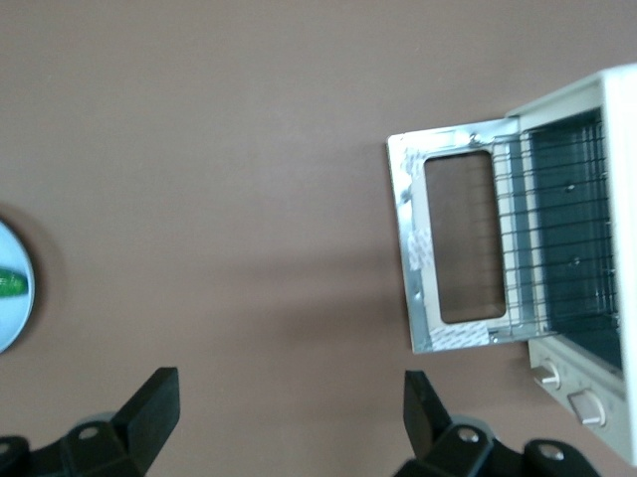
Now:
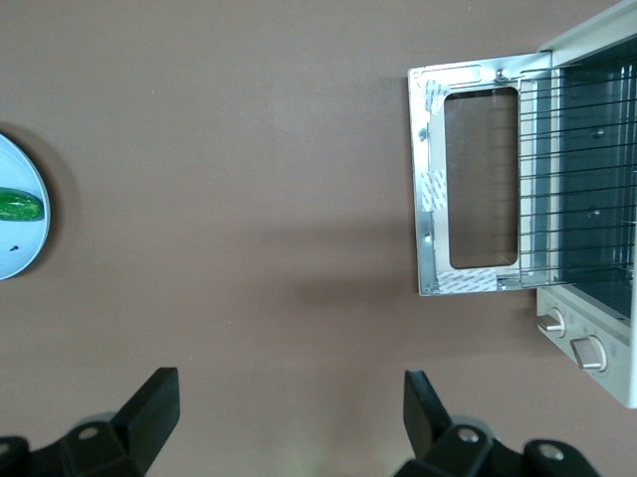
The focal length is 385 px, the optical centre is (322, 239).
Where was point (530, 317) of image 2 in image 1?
[525, 369]
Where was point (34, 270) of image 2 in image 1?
[18, 348]
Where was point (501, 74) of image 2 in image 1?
[474, 138]
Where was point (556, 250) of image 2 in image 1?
[543, 301]
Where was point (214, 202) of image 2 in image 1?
[203, 269]
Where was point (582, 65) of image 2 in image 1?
[548, 129]
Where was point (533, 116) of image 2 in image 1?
[508, 176]
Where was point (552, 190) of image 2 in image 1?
[533, 244]
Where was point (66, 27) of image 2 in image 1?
[57, 108]
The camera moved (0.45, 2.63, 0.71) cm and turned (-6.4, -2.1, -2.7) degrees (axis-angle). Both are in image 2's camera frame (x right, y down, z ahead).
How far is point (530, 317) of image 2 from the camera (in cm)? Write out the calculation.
Match in image 1: (525, 369)
Lens distortion: small
Without the rotation = (525, 369) rotated by (6.4, 2.1, 2.7) degrees = (531, 334)
Parallax in y = 334 − 317 = 17 px
Pixels from centre = 334 − 239 = 95 px
Depth = (focal length × move down − pixels from centre × move ahead) / parallax = (385 × 2.63 − 95 × 0.71) / 17 = (1012.55 − 67.45) / 17 = 945.1 / 17 = 55.6 cm
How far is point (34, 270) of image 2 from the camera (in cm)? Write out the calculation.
Match in image 1: (18, 348)
Lens distortion: small
Without the rotation = (18, 348) rotated by (6.4, 2.1, 2.7) degrees = (43, 287)
Parallax in y = 287 − 270 = 17 px
Pixels from centre = 287 − 239 = 48 px
Depth = (focal length × move down − pixels from centre × move ahead) / parallax = (385 × 2.63 − 48 × 0.71) / 17 = (1012.55 − 34.08) / 17 = 978.47 / 17 = 57.6 cm
